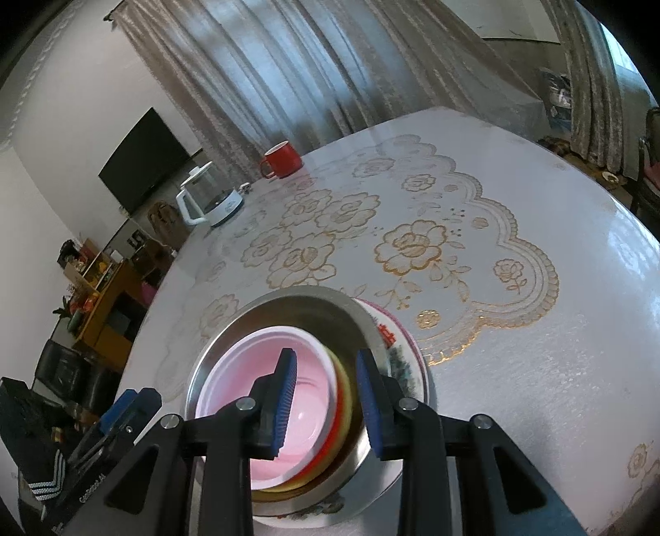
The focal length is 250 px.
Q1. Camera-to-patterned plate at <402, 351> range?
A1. It's 0.17 m away.

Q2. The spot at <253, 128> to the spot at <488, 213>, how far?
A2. The distance is about 1.82 m.

